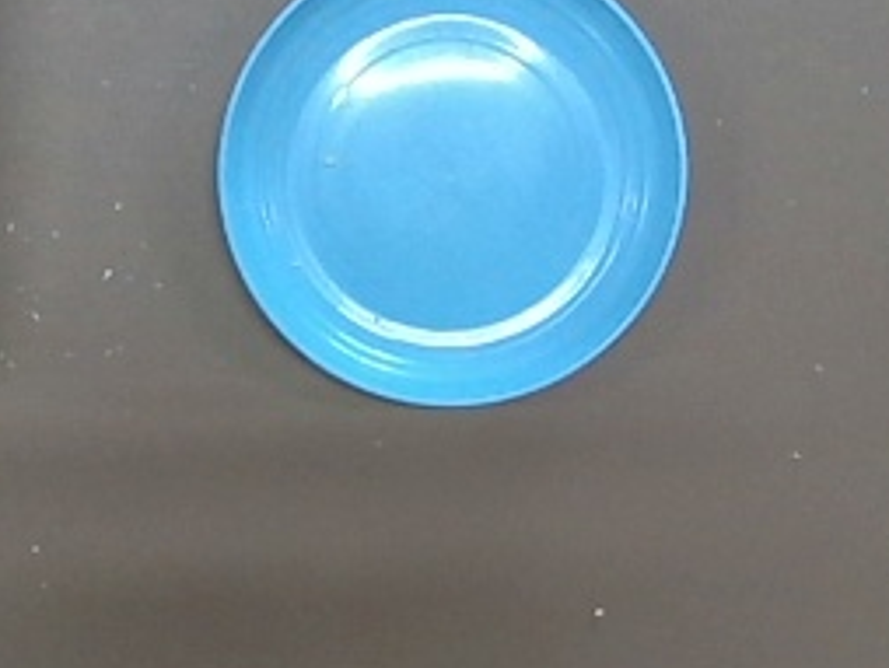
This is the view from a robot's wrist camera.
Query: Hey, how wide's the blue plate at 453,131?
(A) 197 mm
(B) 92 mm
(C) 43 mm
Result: A
